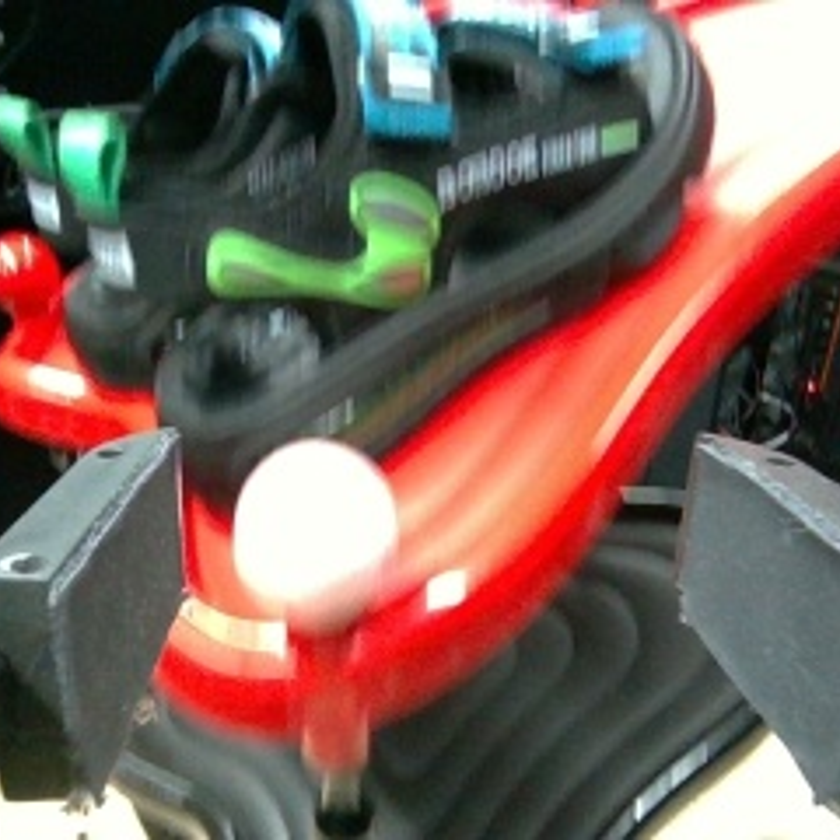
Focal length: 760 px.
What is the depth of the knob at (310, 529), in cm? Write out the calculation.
True size ~ 3.4 cm
Edge pixels: (261, 604), (360, 456)
Size in pixels = sqrt((360 - 261)**2 + (604 - 456)**2) = 178 px
Depth = focal length * true size / size in pixels = 760 * 3.4 / 178 = 14.5 cm
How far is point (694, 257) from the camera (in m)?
0.194
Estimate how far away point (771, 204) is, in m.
0.194
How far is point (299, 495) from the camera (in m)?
0.144
